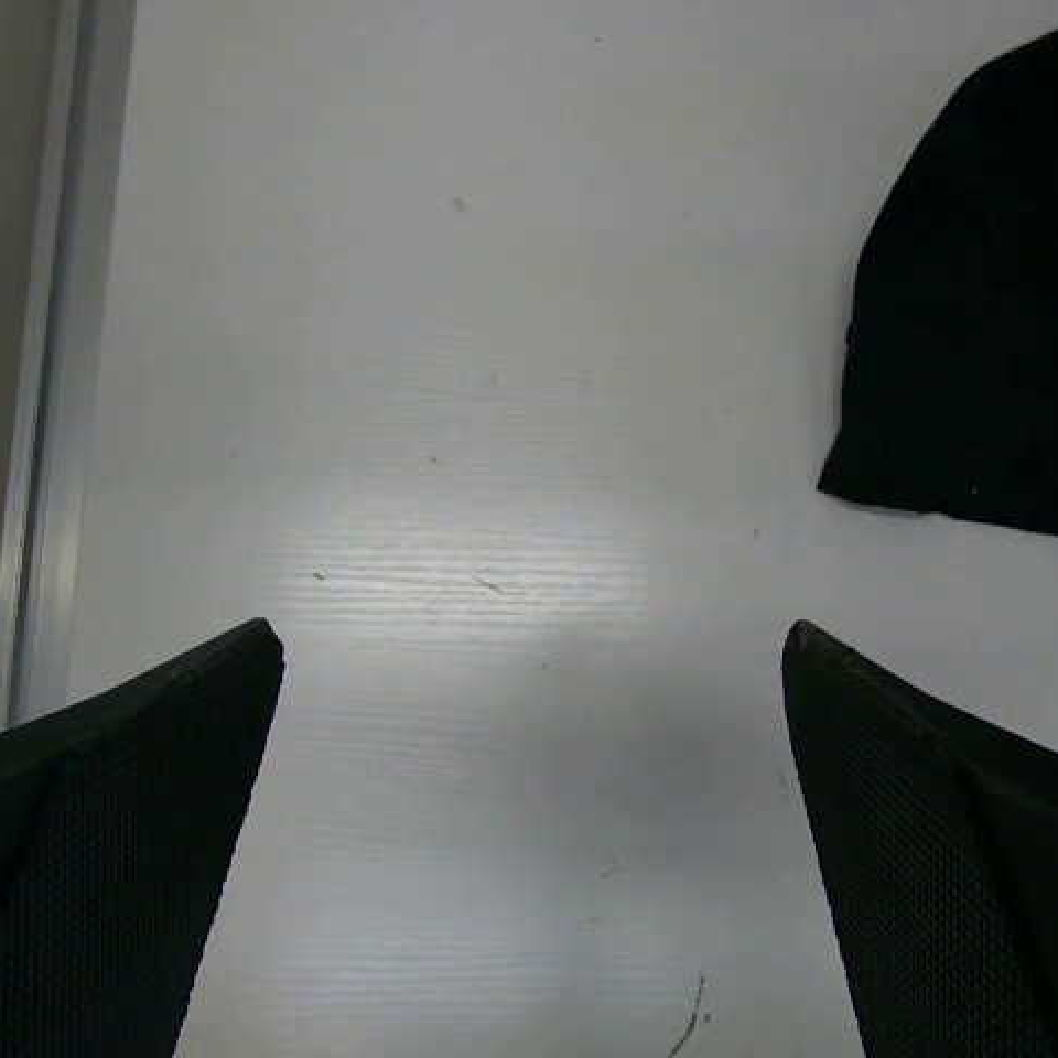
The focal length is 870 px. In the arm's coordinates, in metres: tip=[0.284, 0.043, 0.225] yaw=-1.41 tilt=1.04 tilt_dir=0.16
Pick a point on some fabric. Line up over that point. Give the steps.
Fabric: at (1056, 362)
Spot straight below the gripper: (545, 657)
Gap right in the picture ~ 0.220 m
Gap up in the picture ~ 0.128 m
Picture right, in the arm's axes = (cos(yaw), sin(yaw)) = (cos(-1.41), sin(-1.41)) = (0.160, -0.987)
Picture up, in the arm's axes = (-sin(yaw), cos(yaw)) = (0.987, 0.160)
Move = gap right * picture right + gap up * picture up = 0.220 * (0.160, -0.987) + 0.128 * (0.987, 0.160) = (0.162, -0.197) m
Goal = tip + move = (0.284, 0.043) + (0.162, -0.197) = (0.446, -0.154) m
Distance to move = sqrt(0.162**2 + (-0.197)**2) = 0.255 m
Already lined up (within 0.02 m)? 0.255 >= 0.02, so no
